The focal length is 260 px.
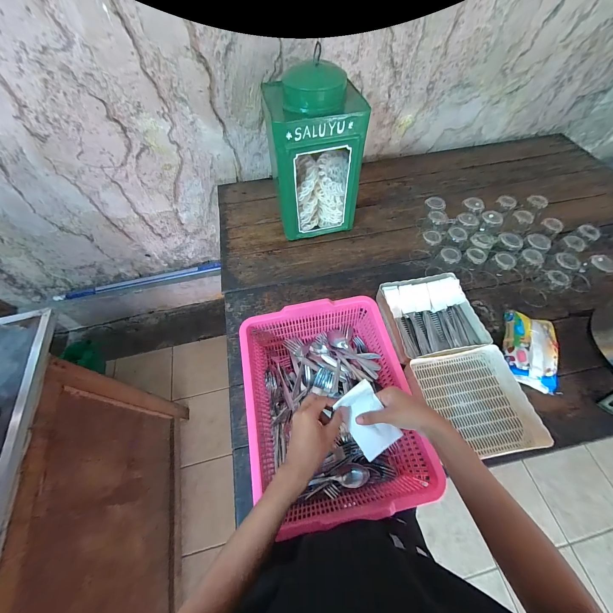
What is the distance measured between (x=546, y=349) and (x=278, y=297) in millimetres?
649

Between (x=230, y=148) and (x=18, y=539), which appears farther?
(x=230, y=148)

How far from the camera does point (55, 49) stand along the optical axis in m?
0.655

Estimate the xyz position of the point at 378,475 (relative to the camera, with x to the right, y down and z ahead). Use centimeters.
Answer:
(13.5, 31.5, 48.7)

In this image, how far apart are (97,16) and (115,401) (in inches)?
39.14

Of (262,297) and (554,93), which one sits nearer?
(262,297)

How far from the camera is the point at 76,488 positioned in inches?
23.52

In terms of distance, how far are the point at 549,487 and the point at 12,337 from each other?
5.898ft

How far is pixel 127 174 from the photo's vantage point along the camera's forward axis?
96.0cm

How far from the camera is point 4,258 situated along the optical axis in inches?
45.12

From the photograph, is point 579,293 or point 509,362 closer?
point 509,362

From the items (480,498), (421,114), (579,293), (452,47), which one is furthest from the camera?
(421,114)

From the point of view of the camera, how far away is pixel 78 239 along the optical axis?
45.24 inches

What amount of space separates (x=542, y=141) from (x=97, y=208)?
1828mm

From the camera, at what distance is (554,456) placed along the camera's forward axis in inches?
42.51

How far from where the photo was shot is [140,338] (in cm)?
143.3

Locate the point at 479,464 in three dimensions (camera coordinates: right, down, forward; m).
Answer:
(0.221, 0.201, 0.334)

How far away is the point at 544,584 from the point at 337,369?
398mm

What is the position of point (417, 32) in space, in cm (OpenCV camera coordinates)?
(32.2, -79.6, 76.1)

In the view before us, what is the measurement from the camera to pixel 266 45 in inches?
28.12

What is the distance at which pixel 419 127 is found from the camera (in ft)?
3.361

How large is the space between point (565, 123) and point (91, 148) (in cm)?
184.6

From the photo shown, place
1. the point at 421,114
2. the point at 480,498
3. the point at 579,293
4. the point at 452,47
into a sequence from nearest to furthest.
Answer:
the point at 480,498 < the point at 579,293 < the point at 452,47 < the point at 421,114
